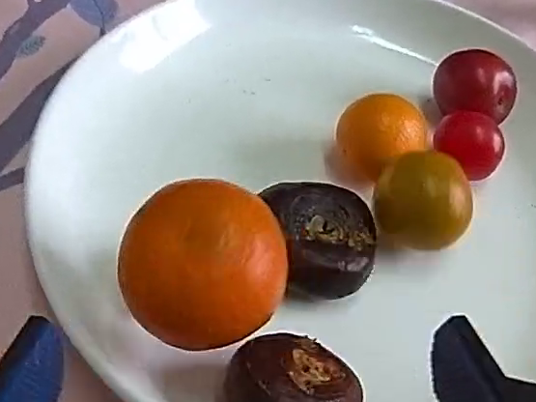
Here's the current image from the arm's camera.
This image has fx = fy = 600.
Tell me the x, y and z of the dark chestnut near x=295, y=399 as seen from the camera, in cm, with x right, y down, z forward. [1.3, 5.9, 14.8]
